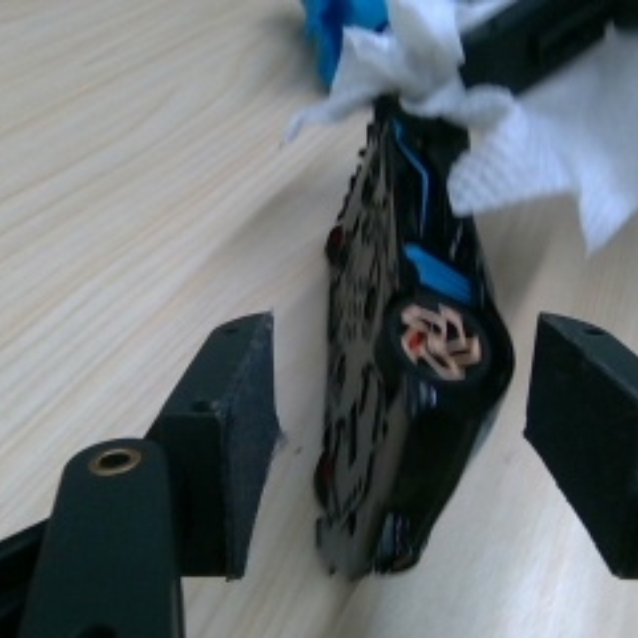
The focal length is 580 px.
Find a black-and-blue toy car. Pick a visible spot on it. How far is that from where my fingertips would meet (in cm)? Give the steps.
Where the fingertips would meet: at (402, 357), depth ≈ 11.4 cm
Black-and-blue toy car: at (408, 386), depth ≈ 8.3 cm
Forward = object depth − fingertip depth = 8.3 − 11.4 = -3.1 cm
Right of the fingertips ≈ -0.2 cm
Down from the fingertips ≈ 0.2 cm
Distance = √(forward² + right² + down²) = √((-3.1)² + (-0.2)² + 0.2²) = 3.1 cm
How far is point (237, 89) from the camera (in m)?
0.294
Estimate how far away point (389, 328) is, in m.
0.090
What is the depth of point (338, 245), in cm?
20.3
